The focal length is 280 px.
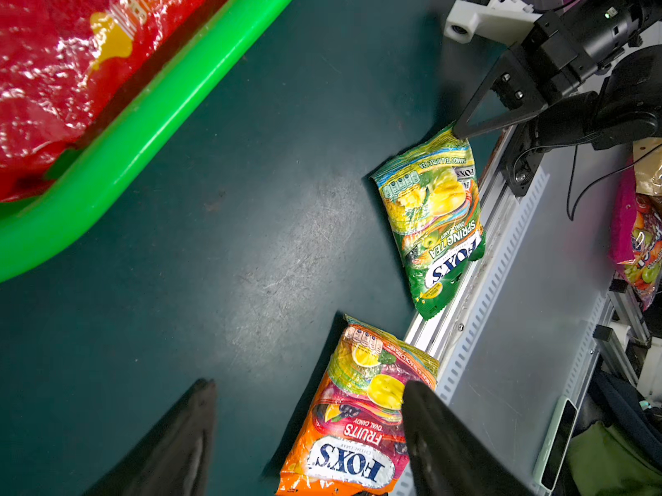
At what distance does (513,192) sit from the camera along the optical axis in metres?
0.425

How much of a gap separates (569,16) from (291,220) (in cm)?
30.7

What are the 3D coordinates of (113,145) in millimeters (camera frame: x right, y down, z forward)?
(-85, -37, 100)

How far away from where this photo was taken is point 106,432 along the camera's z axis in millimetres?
186

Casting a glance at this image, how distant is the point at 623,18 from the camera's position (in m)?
0.253

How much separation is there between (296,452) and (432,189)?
271 millimetres

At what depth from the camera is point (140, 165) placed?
0.107 metres

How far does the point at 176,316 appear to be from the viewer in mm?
203

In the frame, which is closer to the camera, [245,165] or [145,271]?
[145,271]

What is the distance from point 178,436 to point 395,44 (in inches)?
13.39

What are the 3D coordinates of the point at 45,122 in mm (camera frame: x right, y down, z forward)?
(-106, -43, 93)

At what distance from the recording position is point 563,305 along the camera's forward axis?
55.3 cm

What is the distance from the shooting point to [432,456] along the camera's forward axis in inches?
3.05

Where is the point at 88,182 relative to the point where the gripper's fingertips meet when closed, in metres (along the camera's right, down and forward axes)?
(-0.085, -0.071, 0.001)

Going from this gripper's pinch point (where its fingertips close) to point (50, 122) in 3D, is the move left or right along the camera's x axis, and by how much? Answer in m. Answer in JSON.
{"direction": "left", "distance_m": 0.098}

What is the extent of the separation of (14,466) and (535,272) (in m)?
0.628

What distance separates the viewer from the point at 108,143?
100mm

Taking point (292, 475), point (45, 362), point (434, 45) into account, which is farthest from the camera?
point (434, 45)

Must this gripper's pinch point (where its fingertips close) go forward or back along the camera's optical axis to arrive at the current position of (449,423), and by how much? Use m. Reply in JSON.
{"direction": "back", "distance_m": 0.021}

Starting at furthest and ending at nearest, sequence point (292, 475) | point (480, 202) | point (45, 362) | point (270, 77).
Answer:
1. point (480, 202)
2. point (292, 475)
3. point (270, 77)
4. point (45, 362)

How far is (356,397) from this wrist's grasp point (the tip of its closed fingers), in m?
0.191

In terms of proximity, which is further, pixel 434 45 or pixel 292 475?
pixel 434 45

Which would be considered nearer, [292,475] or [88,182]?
[88,182]

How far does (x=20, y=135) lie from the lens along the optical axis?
9.0 centimetres

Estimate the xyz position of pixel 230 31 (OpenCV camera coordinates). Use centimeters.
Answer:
(-4.5, -9.0, 11.8)

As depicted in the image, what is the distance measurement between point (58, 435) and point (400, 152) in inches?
14.04

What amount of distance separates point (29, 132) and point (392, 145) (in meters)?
0.277
